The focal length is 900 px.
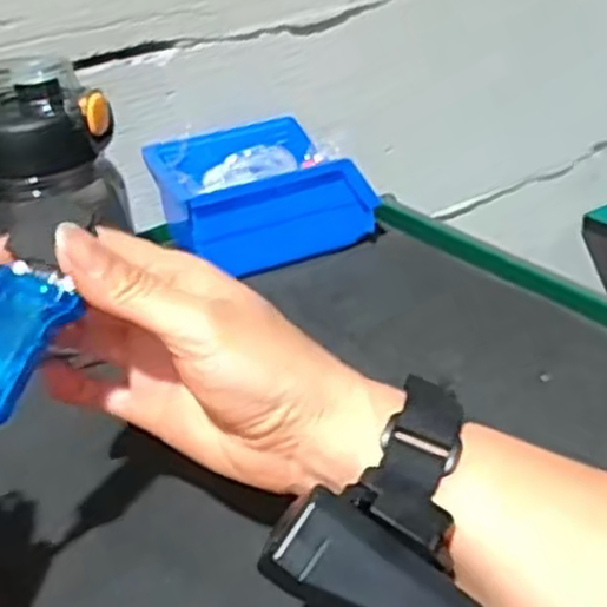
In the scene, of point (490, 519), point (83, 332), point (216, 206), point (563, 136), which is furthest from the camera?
point (563, 136)

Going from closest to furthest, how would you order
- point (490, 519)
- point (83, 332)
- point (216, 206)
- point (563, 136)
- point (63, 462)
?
point (490, 519) → point (83, 332) → point (63, 462) → point (216, 206) → point (563, 136)

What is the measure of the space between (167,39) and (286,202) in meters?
0.14

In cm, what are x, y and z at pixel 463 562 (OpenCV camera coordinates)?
(5.6, 9.1, 31.2)

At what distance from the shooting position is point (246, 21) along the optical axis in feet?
2.14

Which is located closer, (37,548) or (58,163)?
(37,548)

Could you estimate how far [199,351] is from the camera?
0.32m

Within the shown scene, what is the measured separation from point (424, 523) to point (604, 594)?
0.206 ft

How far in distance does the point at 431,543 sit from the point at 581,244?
0.76 meters

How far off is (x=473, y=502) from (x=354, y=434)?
49mm

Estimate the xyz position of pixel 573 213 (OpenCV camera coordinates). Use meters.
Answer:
(0.292, -0.097, 0.982)

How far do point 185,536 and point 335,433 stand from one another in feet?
0.37

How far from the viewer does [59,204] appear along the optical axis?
20.17 inches

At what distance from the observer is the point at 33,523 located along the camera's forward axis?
0.42 m

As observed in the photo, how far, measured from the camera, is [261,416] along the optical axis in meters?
0.32

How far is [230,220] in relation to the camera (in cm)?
59.1

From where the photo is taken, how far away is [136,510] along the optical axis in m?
0.42

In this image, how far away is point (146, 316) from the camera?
317 mm

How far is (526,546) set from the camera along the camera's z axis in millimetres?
302

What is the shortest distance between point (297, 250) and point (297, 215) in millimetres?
24

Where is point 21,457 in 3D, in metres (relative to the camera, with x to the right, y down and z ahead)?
(-0.149, 0.082, 0.470)

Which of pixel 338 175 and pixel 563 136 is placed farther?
pixel 563 136

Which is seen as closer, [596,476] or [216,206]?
[596,476]
